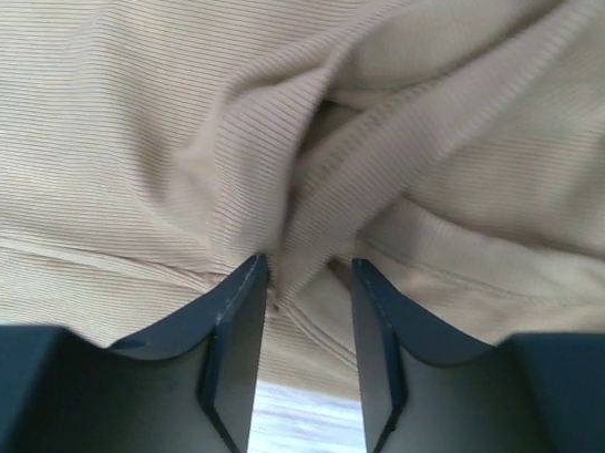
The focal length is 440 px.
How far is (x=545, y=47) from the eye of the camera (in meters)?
0.122

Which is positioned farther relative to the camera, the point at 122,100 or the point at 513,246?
the point at 122,100

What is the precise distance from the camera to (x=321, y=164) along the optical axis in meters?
0.140

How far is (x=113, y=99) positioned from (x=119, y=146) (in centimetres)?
1.7

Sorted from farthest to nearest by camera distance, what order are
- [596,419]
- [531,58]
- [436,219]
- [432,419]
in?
[436,219] > [531,58] > [432,419] > [596,419]

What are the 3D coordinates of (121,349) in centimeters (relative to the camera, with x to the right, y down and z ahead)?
(-3.0, 2.0, 7.2)

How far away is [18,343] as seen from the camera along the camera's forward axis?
0.035 m

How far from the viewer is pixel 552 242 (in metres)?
0.139

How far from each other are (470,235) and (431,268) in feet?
0.057

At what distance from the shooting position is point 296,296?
15.6cm

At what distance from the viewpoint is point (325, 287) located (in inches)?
6.18

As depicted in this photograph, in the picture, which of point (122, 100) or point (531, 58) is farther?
point (122, 100)

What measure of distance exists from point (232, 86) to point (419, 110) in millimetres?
63

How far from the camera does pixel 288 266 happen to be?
15.1 centimetres

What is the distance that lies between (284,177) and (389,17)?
5.9 centimetres

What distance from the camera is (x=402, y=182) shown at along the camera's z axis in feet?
0.454

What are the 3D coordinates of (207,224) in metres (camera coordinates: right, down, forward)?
(-0.034, -0.001, 0.156)

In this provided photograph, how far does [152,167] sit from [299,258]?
2.57 inches

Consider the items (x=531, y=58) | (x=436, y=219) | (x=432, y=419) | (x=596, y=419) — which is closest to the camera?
(x=596, y=419)

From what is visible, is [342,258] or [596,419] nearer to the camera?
[596,419]

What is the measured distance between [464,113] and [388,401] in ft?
0.295

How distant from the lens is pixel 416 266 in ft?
0.493

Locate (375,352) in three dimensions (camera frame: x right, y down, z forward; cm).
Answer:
(1.6, 2.8, 9.6)
